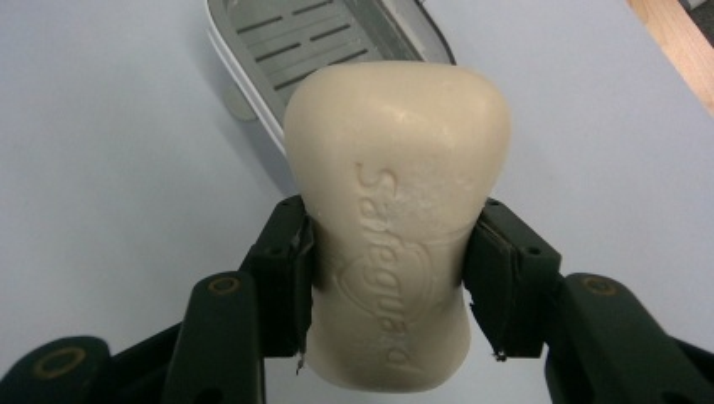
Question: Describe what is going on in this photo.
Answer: A dark two-fingered gripper is holding a cream-coloured bar of soap with embossed lettering. Behind it, a grey slotted dish with a white rim sits on a pale, plain surface. A bit of light wood shows in one corner.

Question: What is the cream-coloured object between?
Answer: The two dark gripper fingers

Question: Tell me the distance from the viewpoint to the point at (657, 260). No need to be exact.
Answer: 23 centimeters.

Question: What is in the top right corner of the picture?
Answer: A strip of light-coloured wood

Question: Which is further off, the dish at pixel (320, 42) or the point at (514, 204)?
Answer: The point at (514, 204).

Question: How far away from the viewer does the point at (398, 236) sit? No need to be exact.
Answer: 7 centimeters.

